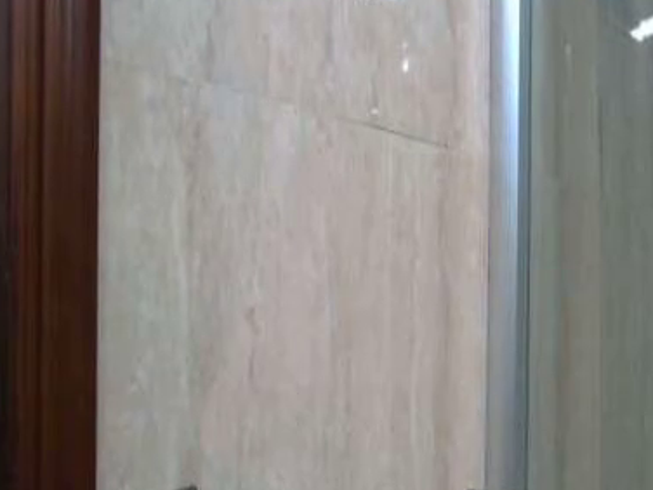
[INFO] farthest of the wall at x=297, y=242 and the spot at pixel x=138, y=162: wall at x=297, y=242
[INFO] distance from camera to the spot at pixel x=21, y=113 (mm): 417
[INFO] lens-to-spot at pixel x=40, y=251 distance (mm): 414
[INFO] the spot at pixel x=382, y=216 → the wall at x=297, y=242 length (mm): 115
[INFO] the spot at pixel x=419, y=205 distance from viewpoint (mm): 663
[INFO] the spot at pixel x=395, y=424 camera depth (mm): 624
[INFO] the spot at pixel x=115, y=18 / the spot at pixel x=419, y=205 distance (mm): 356
